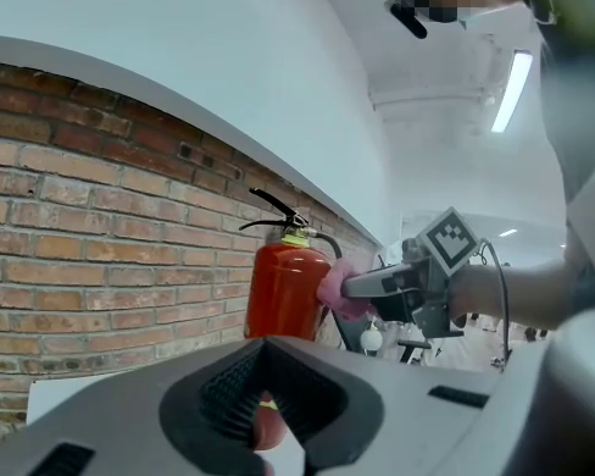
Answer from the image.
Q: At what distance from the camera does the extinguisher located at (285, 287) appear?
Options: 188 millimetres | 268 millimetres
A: 268 millimetres
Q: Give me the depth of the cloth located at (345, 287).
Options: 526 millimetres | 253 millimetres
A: 253 millimetres
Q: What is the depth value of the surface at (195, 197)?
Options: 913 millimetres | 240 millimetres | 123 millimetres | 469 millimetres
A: 469 millimetres
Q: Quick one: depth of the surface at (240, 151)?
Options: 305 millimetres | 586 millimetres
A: 586 millimetres
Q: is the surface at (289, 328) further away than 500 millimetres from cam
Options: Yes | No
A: No
